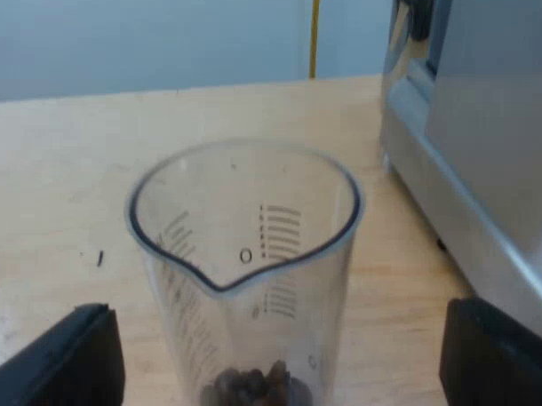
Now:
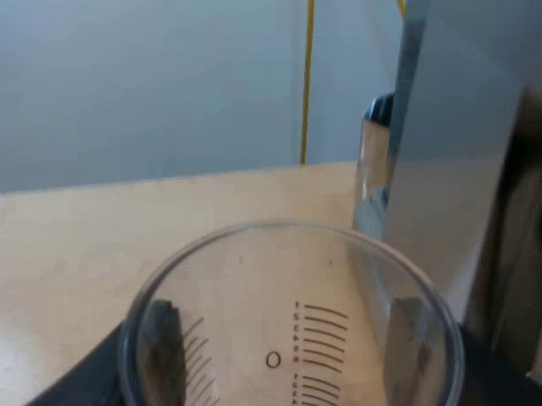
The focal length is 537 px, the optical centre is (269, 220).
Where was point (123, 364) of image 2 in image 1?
on the gripper
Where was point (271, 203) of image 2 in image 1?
[276, 114]
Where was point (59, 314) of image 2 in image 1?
out of view
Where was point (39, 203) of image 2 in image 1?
out of view
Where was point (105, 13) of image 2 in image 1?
out of view
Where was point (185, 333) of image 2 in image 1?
moved
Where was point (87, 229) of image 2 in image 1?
[46, 138]
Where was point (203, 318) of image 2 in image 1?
moved
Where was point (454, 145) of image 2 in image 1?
out of view
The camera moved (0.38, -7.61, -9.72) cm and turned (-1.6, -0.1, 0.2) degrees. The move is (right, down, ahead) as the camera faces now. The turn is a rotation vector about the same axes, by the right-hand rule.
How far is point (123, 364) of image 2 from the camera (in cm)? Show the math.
Match in image 1: it moves with the camera, so can't triangulate
Depth ≈ 8.7 cm
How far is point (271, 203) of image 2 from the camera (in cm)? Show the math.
Match in image 1: (276, 114)
Lens distortion: small
With the camera's turn undone = (276, 114) rotated by (1.6, 0.1, -0.2) degrees = (277, 98)
Shift in y = 98 − 203 = -105 px
Pixels from centre = 98 − 220 = -122 px
Depth = (focal length × move down − pixels from centre × move ahead) ÷ shift = (537 × (-7.61) − (-122) × (-9.72)) ÷ (-105) = (-4086.57 − 1185.84) ÷ (-105) = -5272.41 ÷ (-105) = 50.2 cm
